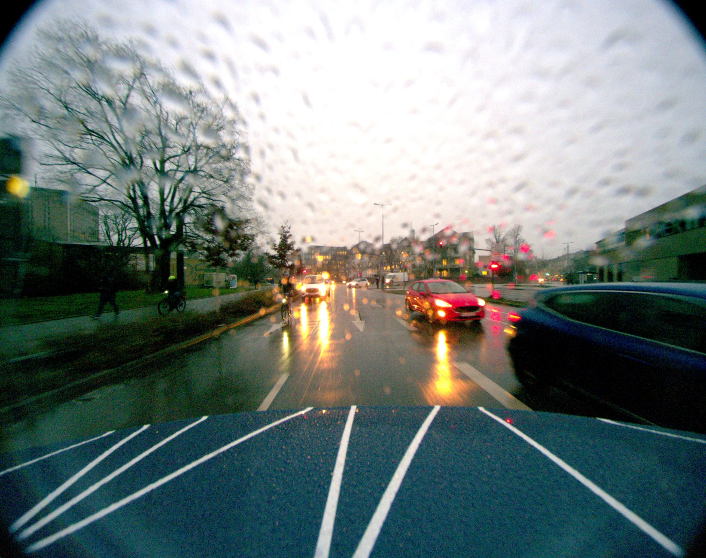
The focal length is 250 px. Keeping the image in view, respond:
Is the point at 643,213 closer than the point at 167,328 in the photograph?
No

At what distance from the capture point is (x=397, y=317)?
34.1 feet

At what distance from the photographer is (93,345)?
5.32 metres

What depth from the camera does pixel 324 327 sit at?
8885 mm

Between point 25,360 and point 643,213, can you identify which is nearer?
point 25,360

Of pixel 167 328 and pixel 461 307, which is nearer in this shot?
pixel 167 328

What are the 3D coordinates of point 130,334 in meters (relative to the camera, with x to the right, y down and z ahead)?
(-5.17, 1.22, 5.73)

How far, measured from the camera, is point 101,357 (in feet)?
16.1

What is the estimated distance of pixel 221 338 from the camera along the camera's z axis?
779 centimetres

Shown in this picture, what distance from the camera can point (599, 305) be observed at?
2.55 m

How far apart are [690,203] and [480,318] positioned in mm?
24826

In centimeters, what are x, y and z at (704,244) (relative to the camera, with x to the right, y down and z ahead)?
(2421, -258, 1715)

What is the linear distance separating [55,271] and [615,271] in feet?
185

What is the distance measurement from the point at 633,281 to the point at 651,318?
113 feet

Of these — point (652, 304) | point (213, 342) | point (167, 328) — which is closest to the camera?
point (652, 304)

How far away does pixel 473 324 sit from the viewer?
741cm

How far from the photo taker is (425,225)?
254 inches

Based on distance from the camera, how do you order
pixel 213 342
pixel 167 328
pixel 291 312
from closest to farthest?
pixel 167 328 < pixel 213 342 < pixel 291 312

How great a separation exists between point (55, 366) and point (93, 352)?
98 cm

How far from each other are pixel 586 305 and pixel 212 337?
8.36 meters

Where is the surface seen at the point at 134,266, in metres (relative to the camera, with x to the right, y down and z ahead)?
(-24.98, -1.76, 28.20)

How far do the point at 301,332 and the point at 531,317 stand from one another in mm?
6416

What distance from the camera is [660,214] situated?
21.9 m
